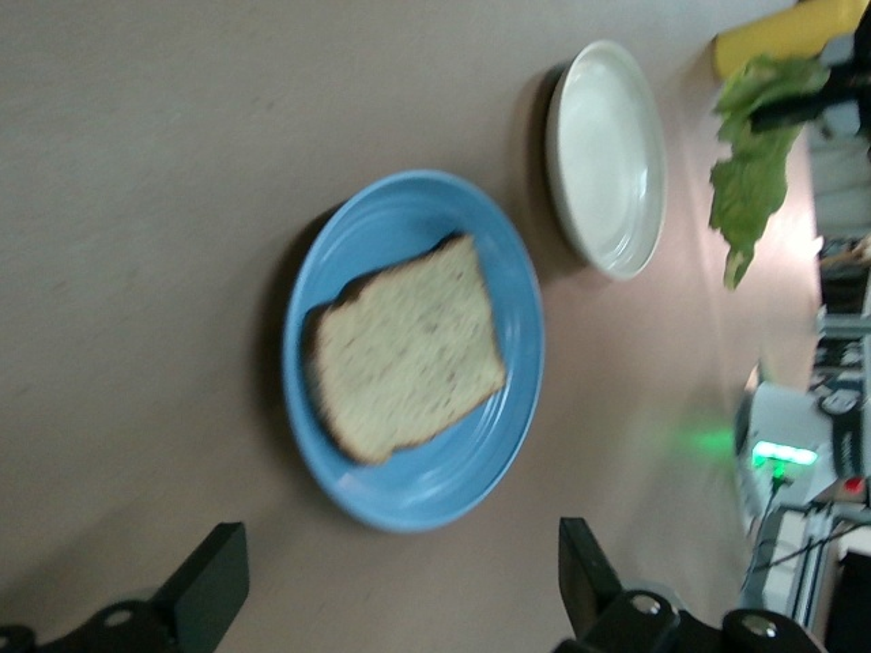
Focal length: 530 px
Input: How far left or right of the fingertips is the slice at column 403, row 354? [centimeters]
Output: Left by 1.0 centimeters.
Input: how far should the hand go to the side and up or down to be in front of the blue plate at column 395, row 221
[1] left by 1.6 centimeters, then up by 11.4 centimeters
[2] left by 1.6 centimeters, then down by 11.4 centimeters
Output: 1
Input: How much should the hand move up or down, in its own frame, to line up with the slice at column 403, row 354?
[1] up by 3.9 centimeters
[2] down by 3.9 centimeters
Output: 1
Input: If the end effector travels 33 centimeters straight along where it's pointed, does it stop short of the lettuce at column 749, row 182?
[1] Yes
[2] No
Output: 2
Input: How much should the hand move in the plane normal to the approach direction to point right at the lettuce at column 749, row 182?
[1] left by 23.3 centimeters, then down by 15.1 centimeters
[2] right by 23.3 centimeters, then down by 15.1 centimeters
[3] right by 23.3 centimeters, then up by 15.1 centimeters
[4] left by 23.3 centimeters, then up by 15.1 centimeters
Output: 3
